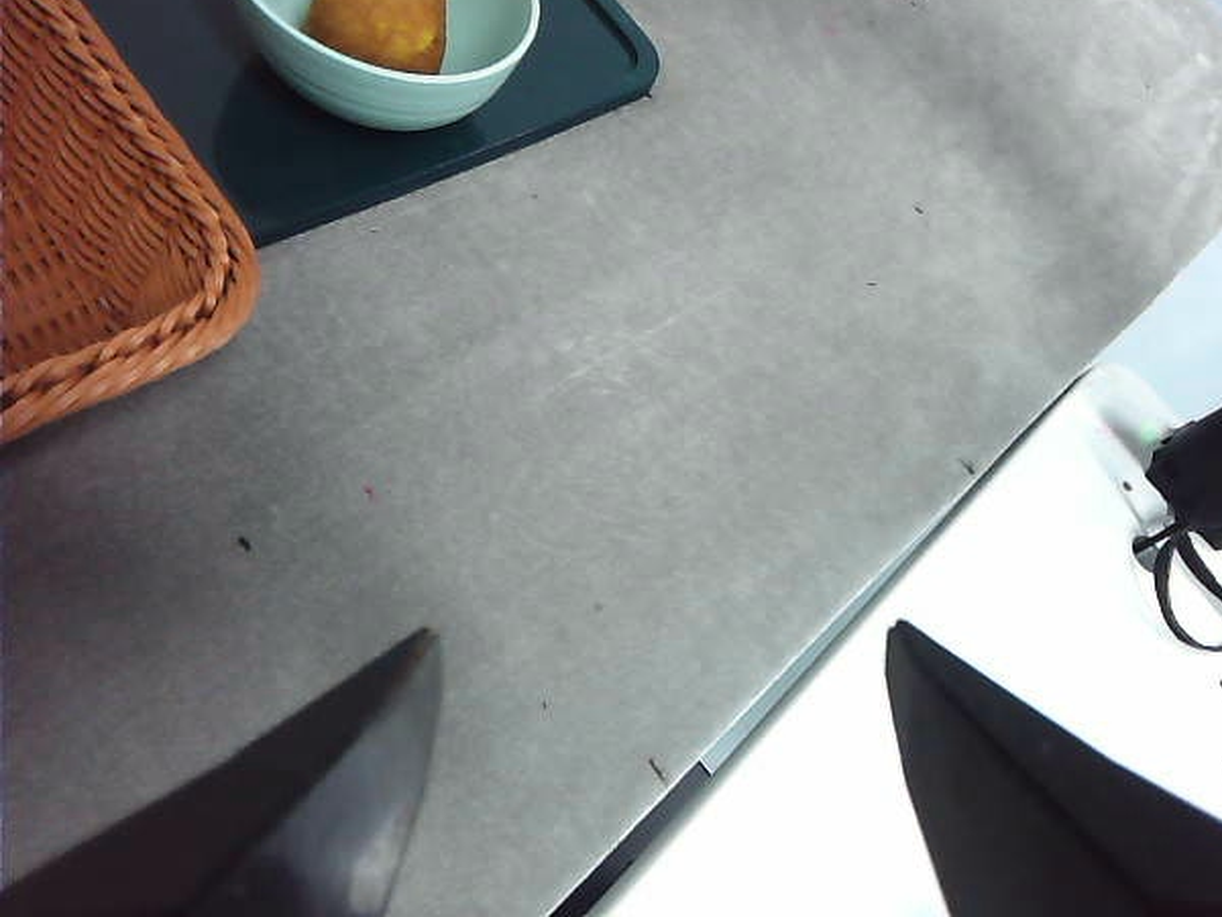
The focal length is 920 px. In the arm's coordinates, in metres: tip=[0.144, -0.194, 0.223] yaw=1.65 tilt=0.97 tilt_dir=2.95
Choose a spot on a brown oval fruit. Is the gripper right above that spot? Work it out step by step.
Brown oval fruit: at (381, 1)
Where the gripper would land: (432, 862)
Gap right in the image ≈ -0.069 m
Gap up in the image ≈ 0.296 m
Image right, in the arm's axes = (cos(yaw), sin(yaw)) = (cos(1.65), sin(1.65)) = (-0.079, 0.997)
Image up, in the arm's axes = (-sin(yaw), cos(yaw)) = (-0.997, -0.079)
Move = gap right × image right + gap up × image up = -0.069 × (-0.079, 0.997) + 0.296 × (-0.997, -0.079) = (-0.290, -0.092) m
Goal = tip + move = (0.144, -0.194) + (-0.290, -0.092) = (-0.146, -0.286) m
Length of the move = √((-0.290)² + (-0.092)²) = 0.304 m
Lined up (within 0.02 m)? 0.304 ≥ 0.02, so no
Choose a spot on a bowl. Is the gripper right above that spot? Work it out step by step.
Bowl: at (385, 92)
Where the gripper would land: (432, 862)
Gap right in the image ≈ -0.060 m
Gap up in the image ≈ 0.255 m
Image right, in the arm's axes = (cos(yaw), sin(yaw)) = (cos(1.65), sin(1.65)) = (-0.079, 0.997)
Image up, in the arm's axes = (-sin(yaw), cos(yaw)) = (-0.997, -0.079)
Move = gap right × image right + gap up × image up = -0.060 × (-0.079, 0.997) + 0.255 × (-0.997, -0.079) = (-0.249, -0.080) m
Goal = tip + move = (0.144, -0.194) + (-0.249, -0.080) = (-0.105, -0.274) m
Length of the move = √((-0.249)² + (-0.080)²) = 0.262 m
Lined up (within 0.02 m)? 0.262 ≥ 0.02, so no
